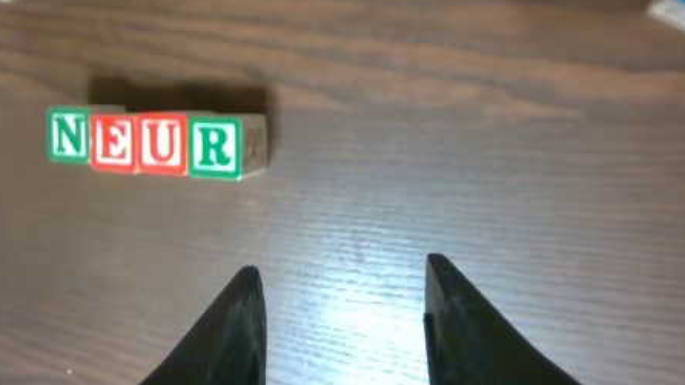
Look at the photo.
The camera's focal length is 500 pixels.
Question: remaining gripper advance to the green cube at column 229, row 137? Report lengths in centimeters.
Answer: 14.3

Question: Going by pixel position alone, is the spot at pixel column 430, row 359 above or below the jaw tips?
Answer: below

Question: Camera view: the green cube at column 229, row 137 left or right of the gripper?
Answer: left

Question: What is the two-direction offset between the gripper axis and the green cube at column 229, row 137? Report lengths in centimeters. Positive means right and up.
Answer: -4.8, -3.6

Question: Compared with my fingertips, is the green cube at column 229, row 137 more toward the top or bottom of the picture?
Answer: top

